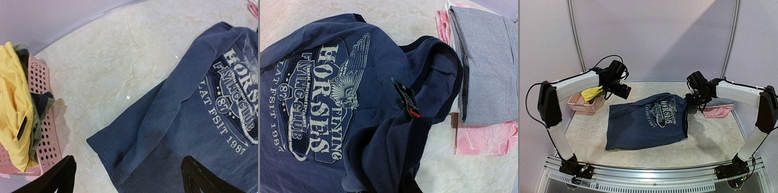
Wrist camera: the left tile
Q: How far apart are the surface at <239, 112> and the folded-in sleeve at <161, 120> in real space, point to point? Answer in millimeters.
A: I'd say 176 millimeters.
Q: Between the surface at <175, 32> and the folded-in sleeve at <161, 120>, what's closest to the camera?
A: The folded-in sleeve at <161, 120> is closer to the camera.
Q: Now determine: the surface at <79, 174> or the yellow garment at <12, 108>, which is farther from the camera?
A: The surface at <79, 174> is deeper.
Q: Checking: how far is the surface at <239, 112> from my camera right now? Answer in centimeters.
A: Roughly 22.4 centimeters.
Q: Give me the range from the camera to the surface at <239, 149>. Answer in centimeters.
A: It's 20.7 centimeters away.
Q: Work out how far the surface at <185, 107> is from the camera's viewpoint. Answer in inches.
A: Roughly 9.9 inches from the viewpoint.
